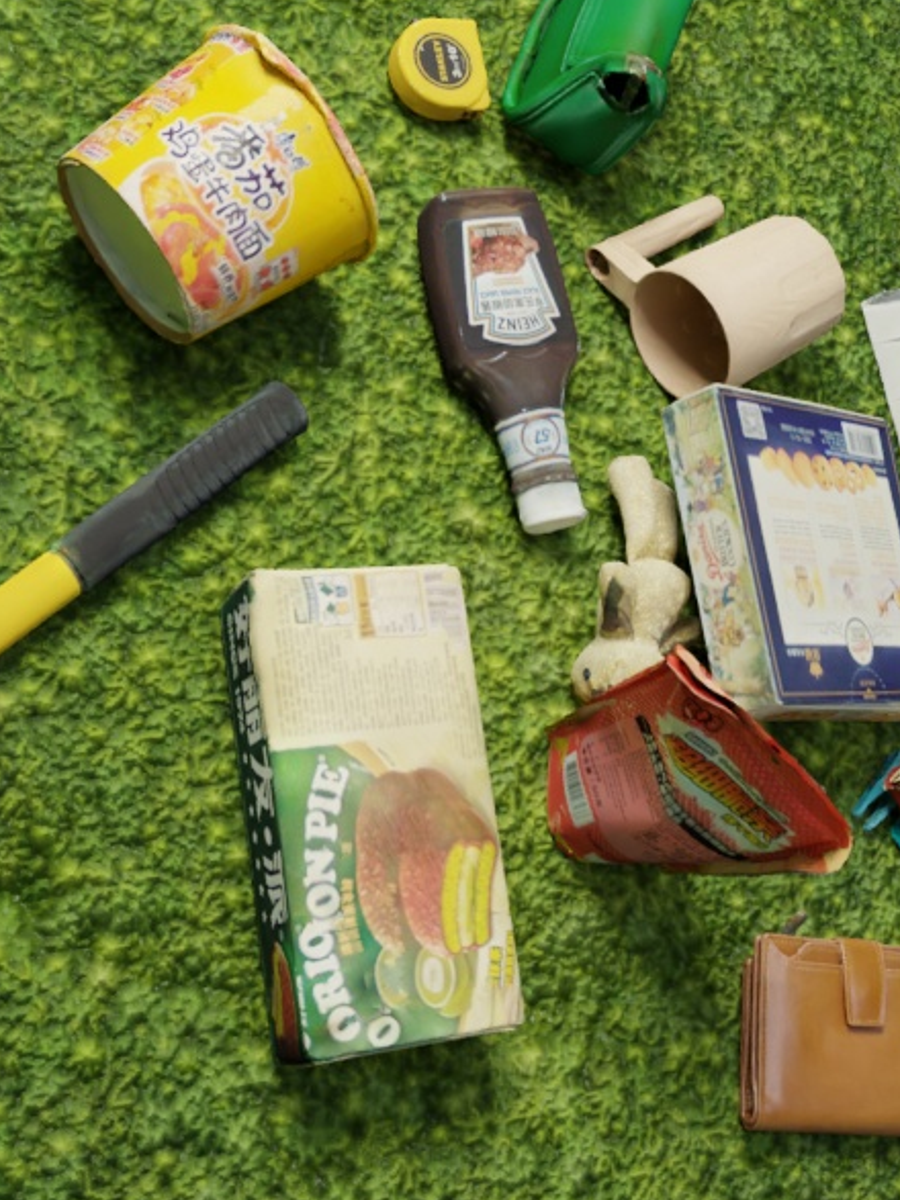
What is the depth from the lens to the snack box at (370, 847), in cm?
93.8
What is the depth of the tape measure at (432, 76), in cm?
108.8
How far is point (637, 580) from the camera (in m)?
1.014
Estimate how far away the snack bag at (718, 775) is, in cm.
94.0
